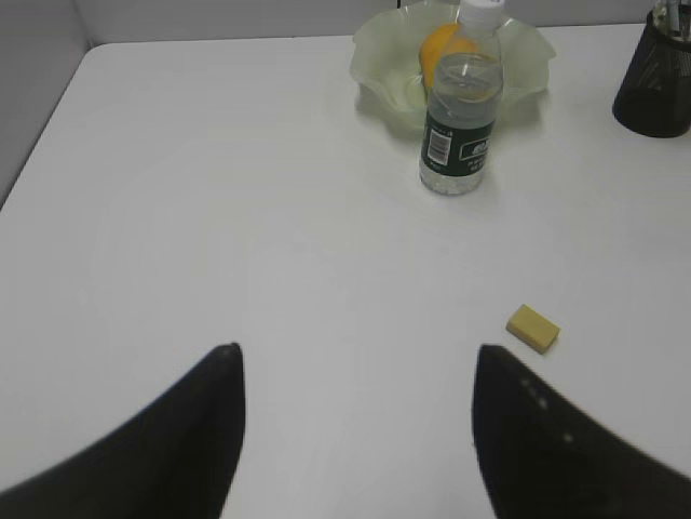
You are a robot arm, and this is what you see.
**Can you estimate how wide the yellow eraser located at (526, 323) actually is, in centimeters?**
2.2 centimeters

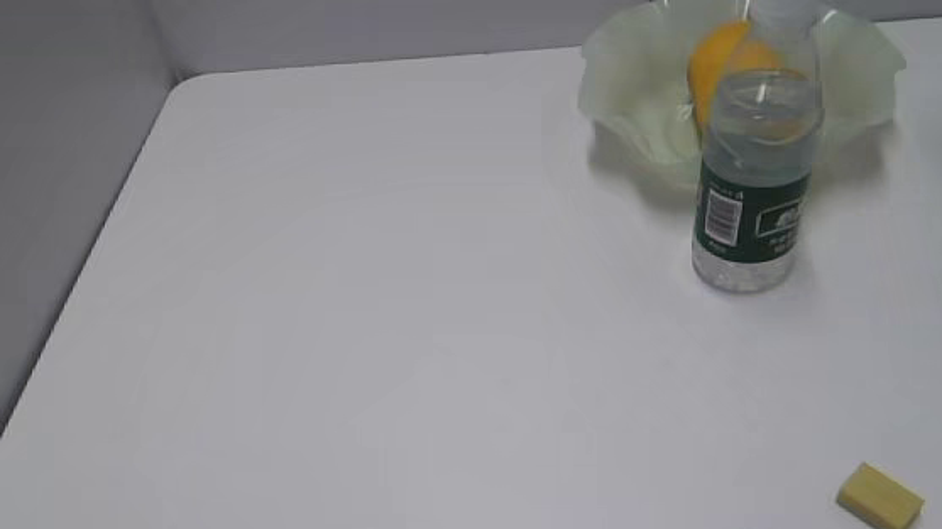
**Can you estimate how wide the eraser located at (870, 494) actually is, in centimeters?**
2.3 centimeters

